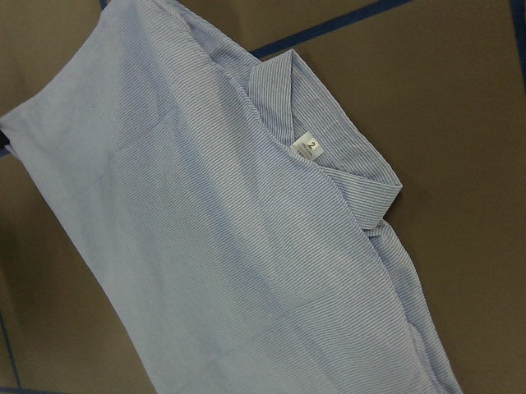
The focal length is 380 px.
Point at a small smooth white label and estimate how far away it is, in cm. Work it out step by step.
Position in the image: (307, 145)
Opposite edges: (299, 137), (315, 157)
Span in pixels = √((315 - 299)² + (157 - 137)²) = 26 px
Actual span ≈ 2.3 cm
Depth = focal length × actual span / span in pixels = 380 × 2.3 / 26 = 33.6 cm
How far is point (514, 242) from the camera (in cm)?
31.0
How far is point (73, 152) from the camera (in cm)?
46.0
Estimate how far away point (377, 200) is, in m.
0.330
